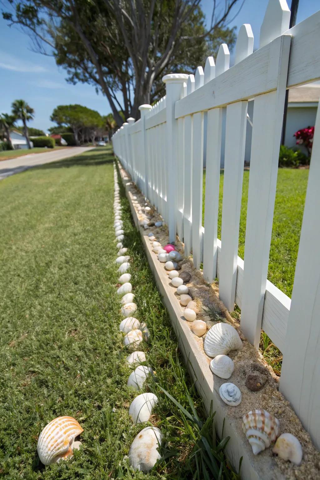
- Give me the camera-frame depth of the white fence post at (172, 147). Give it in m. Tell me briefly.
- 1.92 metres or so.
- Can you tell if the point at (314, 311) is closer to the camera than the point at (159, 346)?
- Yes.
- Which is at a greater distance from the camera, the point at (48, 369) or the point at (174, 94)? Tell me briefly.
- The point at (174, 94) lies farther out.
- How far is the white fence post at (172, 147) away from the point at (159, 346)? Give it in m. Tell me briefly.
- It's about 1.13 metres.
